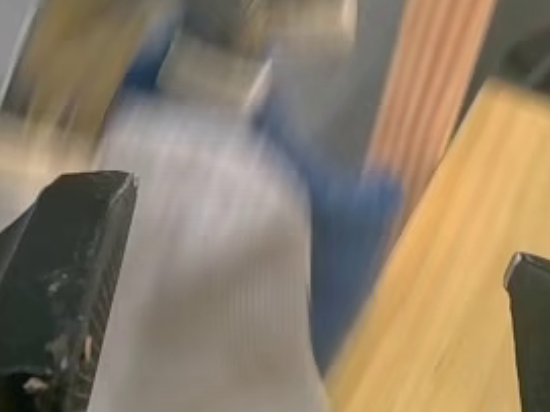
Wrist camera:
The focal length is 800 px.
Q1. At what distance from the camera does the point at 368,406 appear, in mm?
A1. The depth of the point at 368,406 is 350 mm.

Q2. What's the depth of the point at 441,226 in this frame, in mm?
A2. Seen from the camera, the point at 441,226 lies at a depth of 447 mm.

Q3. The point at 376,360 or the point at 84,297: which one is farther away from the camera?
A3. Comparing how far the point at 376,360 and the point at 84,297 are from the camera, the farther is the point at 376,360.

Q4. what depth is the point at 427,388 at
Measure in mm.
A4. The point at 427,388 has a depth from the camera of 357 mm.

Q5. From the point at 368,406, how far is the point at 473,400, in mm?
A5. The point at 368,406 and the point at 473,400 sit about 47 mm from each other.

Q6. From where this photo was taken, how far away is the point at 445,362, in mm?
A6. The camera's distance to the point at 445,362 comes out to 369 mm.

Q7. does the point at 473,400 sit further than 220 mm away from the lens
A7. yes

